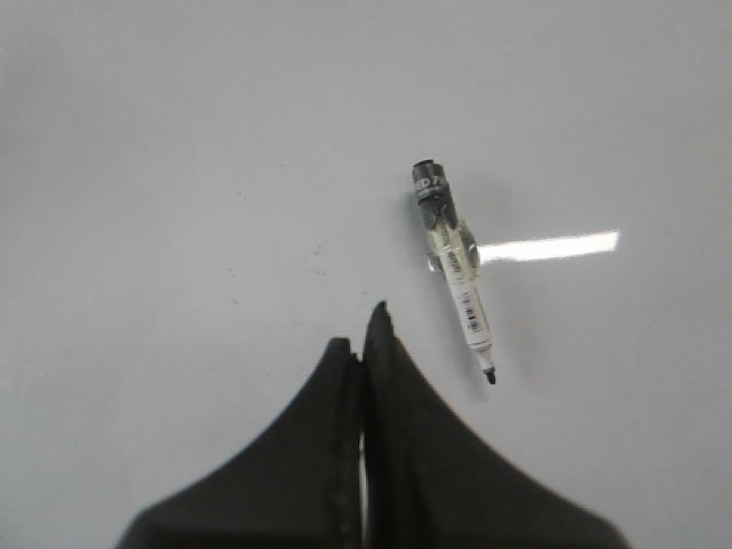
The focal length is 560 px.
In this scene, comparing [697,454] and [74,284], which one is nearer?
[697,454]

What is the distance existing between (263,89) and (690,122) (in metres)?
0.270

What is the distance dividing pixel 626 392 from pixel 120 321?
1.044ft

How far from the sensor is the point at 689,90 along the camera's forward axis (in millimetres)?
354

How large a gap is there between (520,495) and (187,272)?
1.067 ft

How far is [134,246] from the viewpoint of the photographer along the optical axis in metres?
0.365

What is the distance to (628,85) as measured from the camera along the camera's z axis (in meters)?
0.356

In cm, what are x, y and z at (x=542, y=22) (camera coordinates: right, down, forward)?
(11.2, -14.5, 36.1)

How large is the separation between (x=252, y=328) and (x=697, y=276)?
0.910 ft

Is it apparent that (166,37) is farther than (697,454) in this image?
Yes

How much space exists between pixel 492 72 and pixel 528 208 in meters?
0.090

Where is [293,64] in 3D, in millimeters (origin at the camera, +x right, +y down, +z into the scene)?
(-48, -120, 367)

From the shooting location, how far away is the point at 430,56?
36.3 cm

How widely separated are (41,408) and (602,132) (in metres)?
0.396

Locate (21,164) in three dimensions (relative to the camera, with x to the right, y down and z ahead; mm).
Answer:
(-227, -56, 372)

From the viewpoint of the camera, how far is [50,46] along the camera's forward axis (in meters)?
0.376

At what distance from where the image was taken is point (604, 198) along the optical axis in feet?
1.154

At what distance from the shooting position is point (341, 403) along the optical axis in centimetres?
9.4

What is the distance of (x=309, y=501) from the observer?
61mm

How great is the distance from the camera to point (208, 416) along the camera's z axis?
0.355 metres
